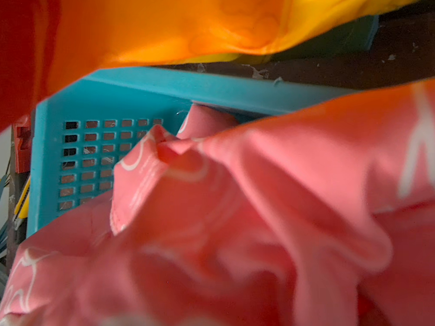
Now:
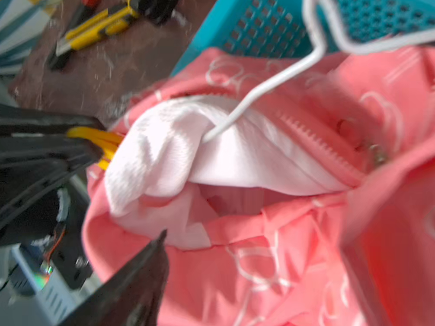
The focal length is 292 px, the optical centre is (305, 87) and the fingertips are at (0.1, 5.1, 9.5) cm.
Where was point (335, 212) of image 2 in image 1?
out of view
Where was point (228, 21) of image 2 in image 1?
[48, 170]
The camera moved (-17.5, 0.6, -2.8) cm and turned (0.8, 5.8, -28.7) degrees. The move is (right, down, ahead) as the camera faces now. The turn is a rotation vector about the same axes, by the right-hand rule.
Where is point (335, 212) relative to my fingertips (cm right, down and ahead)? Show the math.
Same point in image 1: out of view, so can't triangulate
Depth by eye ≈ 15.4 cm
Right of the camera ≈ 1.6 cm
Down from the camera ≈ 6.2 cm
From the fingertips = (right, down, depth) - fingertips = (1.6, 6.2, 15.4) - (0.1, 5.1, 9.5) = (1.5, 1.1, 5.9) cm
Between the fingers? no
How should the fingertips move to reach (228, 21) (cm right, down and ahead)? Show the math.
Same point in image 1: (48, 170)
Lens distortion: small
Corrected for the turn = (48, 170) rotated by (-0.8, -5.8, 28.7) degrees = (-20, 27)
Parallax in x = -20 - 228 = -248 px
Pixels from centre = -20 - 305 = -325 px
Depth = (focal length * move right - pixels from centre * move ahead) / parallax = (292 * (-17.5) - (-325) * (-2.8)) / (-248) = (-5110 - 910) / (-248) = -6020 / (-248) = 24.3 cm
Right of the camera ≈ -6.3 cm
Down from the camera ≈ -5.1 cm
From the fingertips = (right, down, depth) - fingertips = (-6.3, -5.1, 24.3) - (0.1, 5.1, 9.5) = (-6.4, -10.2, 14.8) cm
Between the fingers? no
